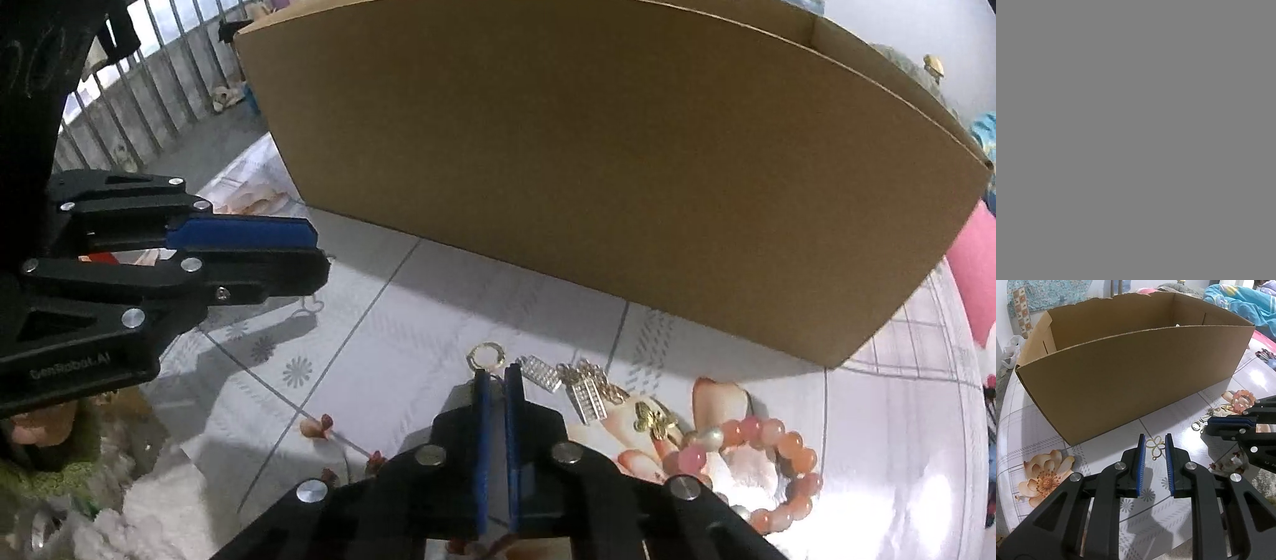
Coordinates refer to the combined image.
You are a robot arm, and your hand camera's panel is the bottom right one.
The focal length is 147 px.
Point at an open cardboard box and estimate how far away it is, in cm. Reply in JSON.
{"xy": [1131, 375], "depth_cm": 12.0}
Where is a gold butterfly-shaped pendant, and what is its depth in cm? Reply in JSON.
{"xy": [1155, 447], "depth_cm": 15.8}
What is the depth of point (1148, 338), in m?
0.100
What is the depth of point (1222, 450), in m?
0.160
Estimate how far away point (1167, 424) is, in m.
0.180
